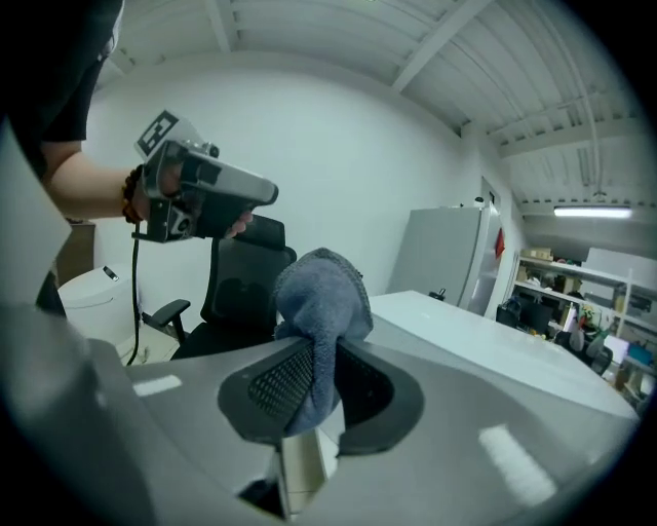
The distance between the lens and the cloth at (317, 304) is 0.099 metres.
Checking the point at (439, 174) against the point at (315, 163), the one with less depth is the point at (315, 163).
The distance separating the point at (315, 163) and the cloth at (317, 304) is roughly 1.110 metres.
